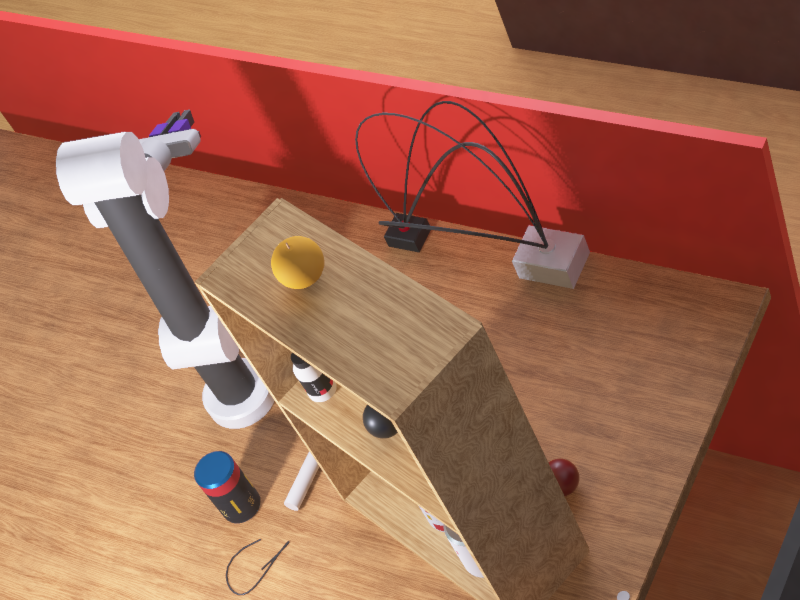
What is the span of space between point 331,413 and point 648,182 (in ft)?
2.132

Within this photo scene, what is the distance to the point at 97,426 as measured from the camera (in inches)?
118.64

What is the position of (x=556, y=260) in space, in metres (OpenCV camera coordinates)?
(0.250, -0.063, 2.854)

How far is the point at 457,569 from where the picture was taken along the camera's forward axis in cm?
263.8

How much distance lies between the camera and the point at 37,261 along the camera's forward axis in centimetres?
328.0

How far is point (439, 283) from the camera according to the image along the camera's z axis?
2.966 metres

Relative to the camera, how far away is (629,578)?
255.6 centimetres

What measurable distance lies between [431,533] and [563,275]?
1.554ft

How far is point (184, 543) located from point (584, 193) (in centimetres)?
84.8

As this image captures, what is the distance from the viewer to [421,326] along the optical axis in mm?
2169

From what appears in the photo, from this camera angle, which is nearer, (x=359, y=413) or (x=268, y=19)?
(x=359, y=413)

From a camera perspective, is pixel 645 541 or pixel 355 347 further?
pixel 645 541

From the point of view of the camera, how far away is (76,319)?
316.8 cm

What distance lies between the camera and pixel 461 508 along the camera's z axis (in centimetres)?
229.4

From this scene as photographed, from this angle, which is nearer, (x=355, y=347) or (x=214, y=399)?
(x=355, y=347)

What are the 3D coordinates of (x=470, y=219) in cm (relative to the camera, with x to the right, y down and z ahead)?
(12.3, -14.0, 312.0)

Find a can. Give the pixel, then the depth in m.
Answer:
(227,487), 2.730 m

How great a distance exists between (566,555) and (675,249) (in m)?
0.605
